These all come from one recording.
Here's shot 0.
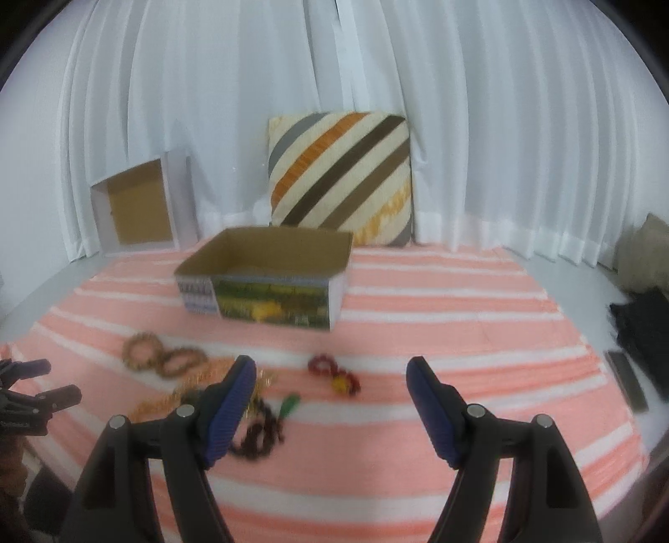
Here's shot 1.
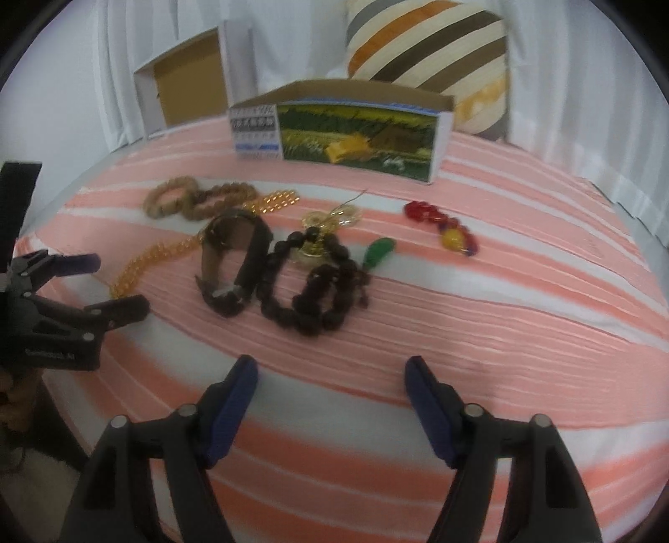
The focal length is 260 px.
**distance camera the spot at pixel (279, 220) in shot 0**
Roughly 67.3 centimeters

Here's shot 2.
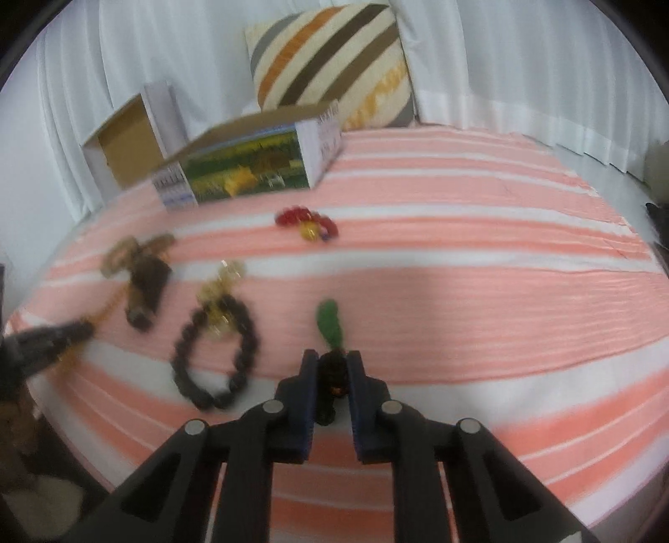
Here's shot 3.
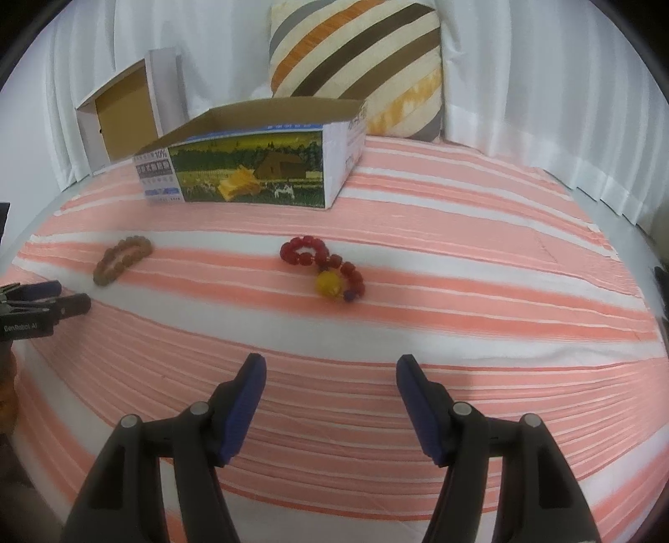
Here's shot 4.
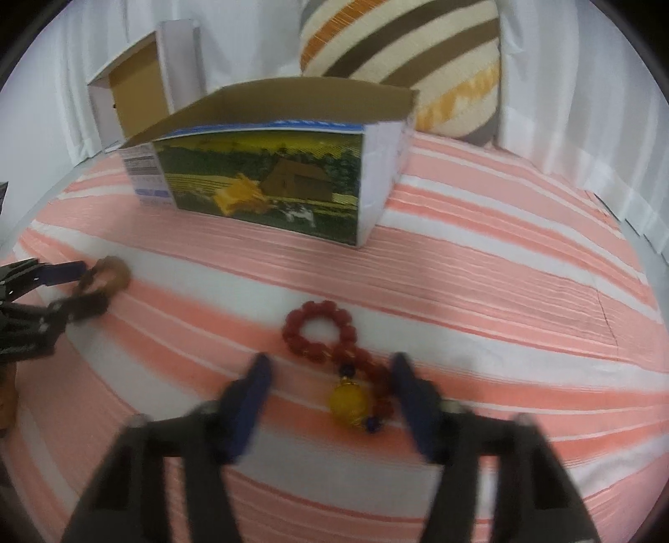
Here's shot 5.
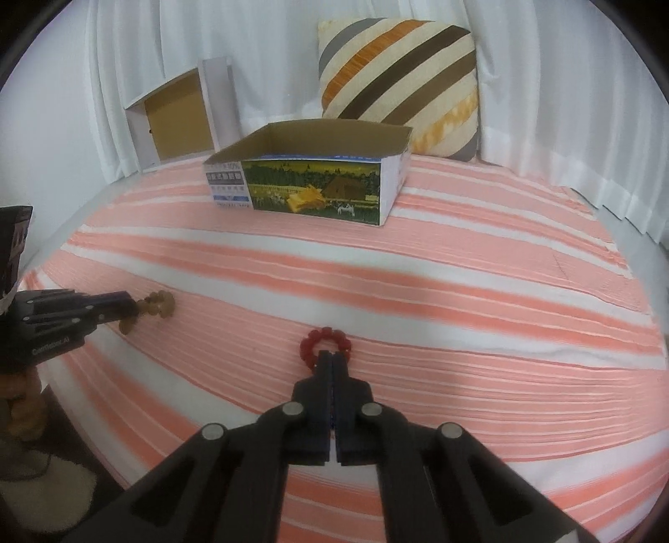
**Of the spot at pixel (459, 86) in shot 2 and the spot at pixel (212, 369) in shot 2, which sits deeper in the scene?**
The spot at pixel (459, 86) in shot 2

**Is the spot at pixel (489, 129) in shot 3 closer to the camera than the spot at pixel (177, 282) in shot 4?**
No

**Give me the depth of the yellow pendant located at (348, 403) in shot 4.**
Roughly 10.1 centimeters

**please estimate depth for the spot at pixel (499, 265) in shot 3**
Roughly 19.0 centimeters

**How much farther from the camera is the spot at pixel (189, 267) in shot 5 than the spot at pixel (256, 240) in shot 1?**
12.3 centimeters

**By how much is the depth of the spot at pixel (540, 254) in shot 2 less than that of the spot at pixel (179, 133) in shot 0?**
43.8 centimeters

